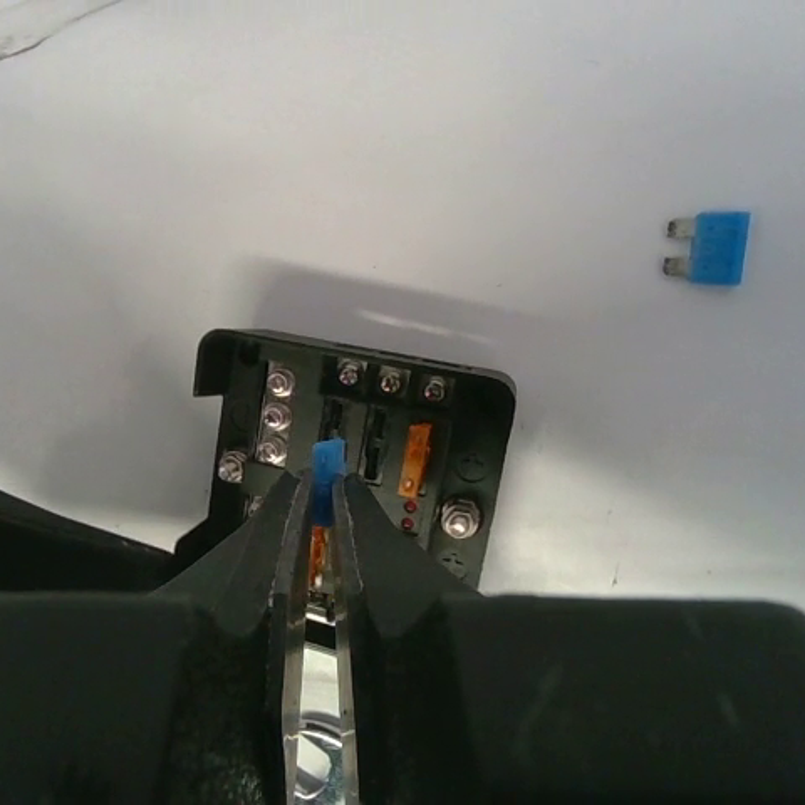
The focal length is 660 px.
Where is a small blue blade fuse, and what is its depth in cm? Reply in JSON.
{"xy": [331, 462], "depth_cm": 14.2}
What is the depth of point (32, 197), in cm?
23.2
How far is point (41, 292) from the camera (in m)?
0.236
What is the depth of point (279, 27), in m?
0.200
